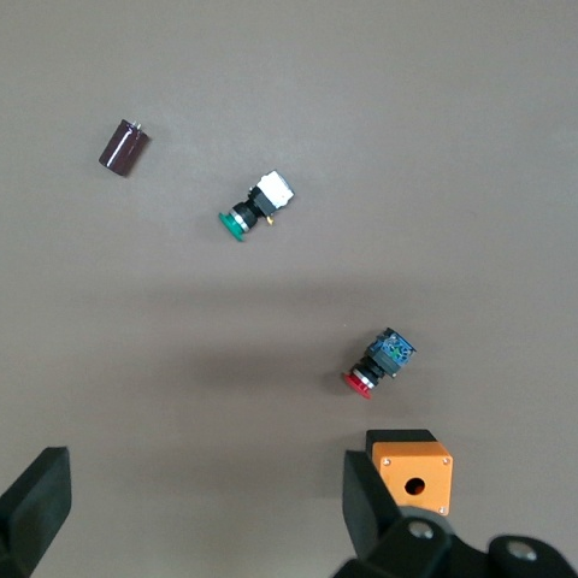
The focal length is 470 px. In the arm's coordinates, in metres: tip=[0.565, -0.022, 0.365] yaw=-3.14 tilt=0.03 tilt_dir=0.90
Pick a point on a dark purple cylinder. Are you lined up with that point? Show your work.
Dark purple cylinder: at (127, 143)
Spot straight below the gripper: (235, 298)
Error right in the picture ~ -0.108 m
Error up in the picture ~ 0.166 m
Picture right, in the arm's axes = (cos(yaw), sin(yaw)) = (cos(-3.14), sin(-3.14)) = (-1.000, -0.002)
Picture up, in the arm's axes = (-sin(yaw), cos(yaw)) = (0.002, -1.000)
Move = error right * picture right + error up * picture up = -0.108 * (-1.000, -0.002) + 0.166 * (0.002, -1.000) = (0.108, -0.166) m
Target = tip + move = (0.565, -0.022) + (0.108, -0.166) = (0.673, -0.188) m
Distance to move = sqrt(0.108**2 + (-0.166)**2) = 0.198 m
Lined up (within 0.02 m)? 0.198 >= 0.02, so no
